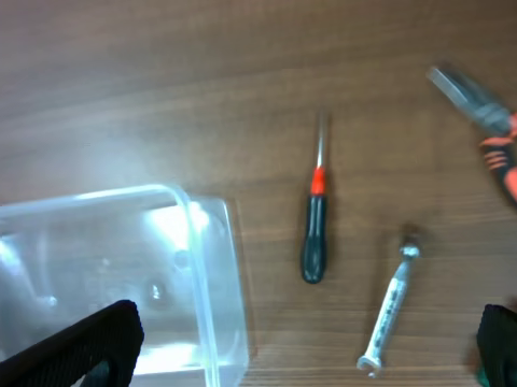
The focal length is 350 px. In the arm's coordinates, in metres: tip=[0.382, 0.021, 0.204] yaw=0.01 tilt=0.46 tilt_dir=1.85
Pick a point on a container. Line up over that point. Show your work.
Container: at (73, 253)
Where the gripper would land: (342, 236)
Offset right in the image: about -0.271 m
Offset up in the image: about -0.024 m
Image right, in the arm's axes = (cos(yaw), sin(yaw)) = (cos(0.01), sin(0.01)) = (1.000, 0.010)
Image up, in the arm's axes = (-sin(yaw), cos(yaw)) = (-0.010, 1.000)
Move = offset right * image right + offset up * image up = -0.271 * (1.000, 0.010) + (-0.024) * (-0.010, 1.000) = (-0.271, -0.027) m
Goal = tip + move = (0.382, 0.021) + (-0.271, -0.027) = (0.111, -0.006) m
Distance to move = sqrt((-0.271)^2 + (-0.027)^2) = 0.272 m
Already lined up (within 0.02 m)? 0.272 >= 0.02, so no
